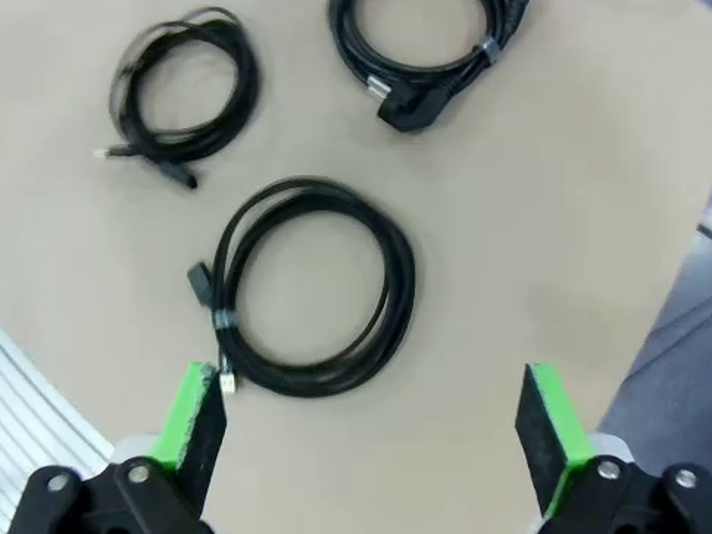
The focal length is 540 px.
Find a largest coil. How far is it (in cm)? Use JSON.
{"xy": [399, 281], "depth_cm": 36.7}
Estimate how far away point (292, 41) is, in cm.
43.6
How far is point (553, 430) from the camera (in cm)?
11.6
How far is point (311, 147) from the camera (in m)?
0.412
